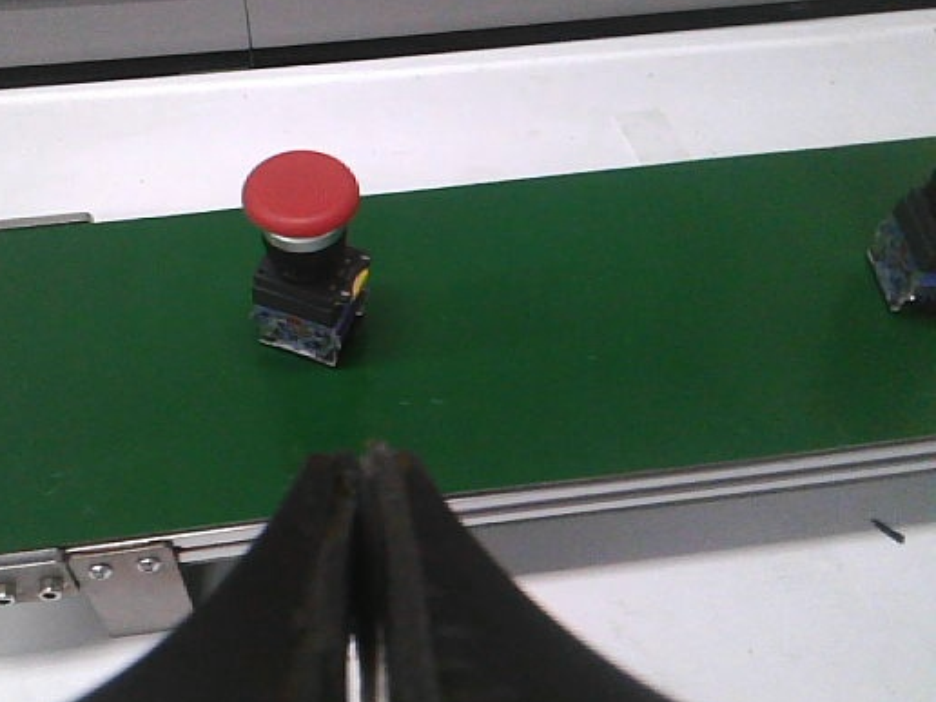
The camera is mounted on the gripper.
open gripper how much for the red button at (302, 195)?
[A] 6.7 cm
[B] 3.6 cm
[B] 3.6 cm

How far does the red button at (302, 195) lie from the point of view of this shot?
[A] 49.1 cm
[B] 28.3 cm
[B] 28.3 cm

